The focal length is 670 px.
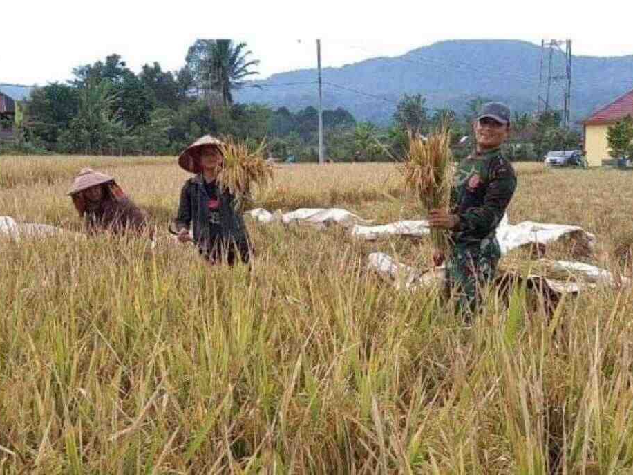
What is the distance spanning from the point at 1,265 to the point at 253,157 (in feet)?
4.84

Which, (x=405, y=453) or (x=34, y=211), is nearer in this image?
(x=405, y=453)

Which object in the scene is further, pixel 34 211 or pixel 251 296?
pixel 34 211

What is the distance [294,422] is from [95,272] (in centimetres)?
148

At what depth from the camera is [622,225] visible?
22.2ft

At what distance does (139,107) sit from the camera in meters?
29.6

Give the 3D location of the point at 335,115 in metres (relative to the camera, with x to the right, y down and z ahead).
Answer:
(1.77, -11.28, 62.26)

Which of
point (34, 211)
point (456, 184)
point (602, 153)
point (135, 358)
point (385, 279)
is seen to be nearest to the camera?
point (135, 358)

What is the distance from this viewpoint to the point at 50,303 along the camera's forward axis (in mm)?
1960

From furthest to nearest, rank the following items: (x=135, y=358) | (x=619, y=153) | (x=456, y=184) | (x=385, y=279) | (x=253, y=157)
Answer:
1. (x=619, y=153)
2. (x=253, y=157)
3. (x=456, y=184)
4. (x=385, y=279)
5. (x=135, y=358)

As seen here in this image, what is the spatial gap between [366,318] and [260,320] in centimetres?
31

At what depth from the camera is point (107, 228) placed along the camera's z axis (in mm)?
3820

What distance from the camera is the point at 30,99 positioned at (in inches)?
1048

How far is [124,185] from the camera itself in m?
9.93

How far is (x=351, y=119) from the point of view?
2476 inches

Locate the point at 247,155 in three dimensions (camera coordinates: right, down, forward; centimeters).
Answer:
(-38, -45, 366)

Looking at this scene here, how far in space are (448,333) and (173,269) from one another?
109 cm

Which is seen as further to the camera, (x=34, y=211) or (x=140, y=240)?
(x=34, y=211)

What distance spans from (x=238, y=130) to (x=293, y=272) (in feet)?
92.4

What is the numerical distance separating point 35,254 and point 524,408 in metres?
2.20

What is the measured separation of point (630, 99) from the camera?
99.3 ft

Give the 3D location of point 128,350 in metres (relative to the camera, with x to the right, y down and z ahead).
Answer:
(-0.49, 0.29, 1.76)

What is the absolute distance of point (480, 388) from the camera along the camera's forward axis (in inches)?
54.9
